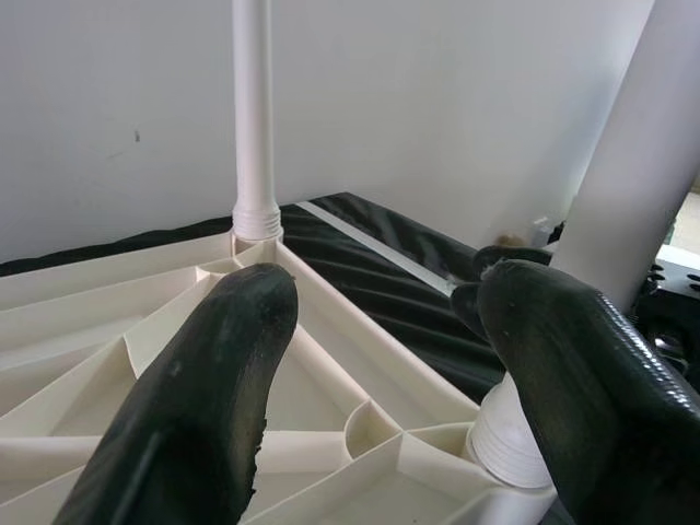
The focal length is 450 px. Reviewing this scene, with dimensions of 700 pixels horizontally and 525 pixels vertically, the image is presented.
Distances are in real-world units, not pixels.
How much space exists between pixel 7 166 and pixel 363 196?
44.5cm

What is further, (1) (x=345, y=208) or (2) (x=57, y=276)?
(1) (x=345, y=208)

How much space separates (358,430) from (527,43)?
2.675 ft

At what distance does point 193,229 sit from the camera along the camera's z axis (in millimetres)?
493

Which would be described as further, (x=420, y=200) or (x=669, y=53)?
(x=420, y=200)

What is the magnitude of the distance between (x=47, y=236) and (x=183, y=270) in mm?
156

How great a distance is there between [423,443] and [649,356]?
7.28 inches

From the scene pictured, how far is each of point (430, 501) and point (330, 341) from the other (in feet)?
0.419

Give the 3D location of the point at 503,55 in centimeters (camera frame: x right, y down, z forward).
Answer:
(26.7, -36.8, 79.2)

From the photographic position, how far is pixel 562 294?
75mm

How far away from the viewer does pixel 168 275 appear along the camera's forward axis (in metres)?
0.367

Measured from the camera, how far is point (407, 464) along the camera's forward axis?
0.744 feet

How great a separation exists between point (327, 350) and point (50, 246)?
12.01 inches

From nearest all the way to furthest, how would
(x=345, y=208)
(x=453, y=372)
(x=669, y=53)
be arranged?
(x=669, y=53) < (x=453, y=372) < (x=345, y=208)

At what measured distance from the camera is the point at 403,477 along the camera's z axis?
0.737 feet

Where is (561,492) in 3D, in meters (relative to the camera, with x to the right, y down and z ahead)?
(0.034, 0.038, 0.071)

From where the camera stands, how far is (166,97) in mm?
440

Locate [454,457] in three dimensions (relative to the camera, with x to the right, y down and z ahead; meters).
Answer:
(0.050, 0.099, 0.221)

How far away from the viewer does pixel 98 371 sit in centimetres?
26.7

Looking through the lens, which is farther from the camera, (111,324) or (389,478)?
(111,324)

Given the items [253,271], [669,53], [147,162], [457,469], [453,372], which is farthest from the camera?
[147,162]

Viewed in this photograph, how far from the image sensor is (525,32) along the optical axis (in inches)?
31.53

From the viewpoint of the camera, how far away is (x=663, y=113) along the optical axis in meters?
0.163
